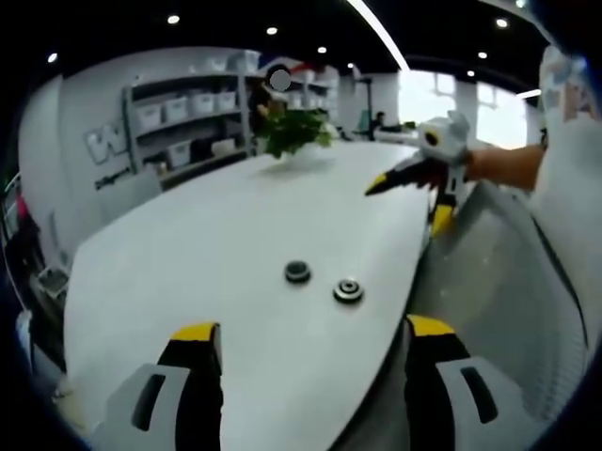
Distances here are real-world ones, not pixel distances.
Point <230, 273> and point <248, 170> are 79.5 cm apart.
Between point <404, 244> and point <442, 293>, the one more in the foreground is point <442, 293>.
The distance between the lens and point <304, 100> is 303.3 cm.
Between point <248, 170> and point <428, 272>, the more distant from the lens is point <248, 170>.
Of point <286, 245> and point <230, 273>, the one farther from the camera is point <286, 245>.
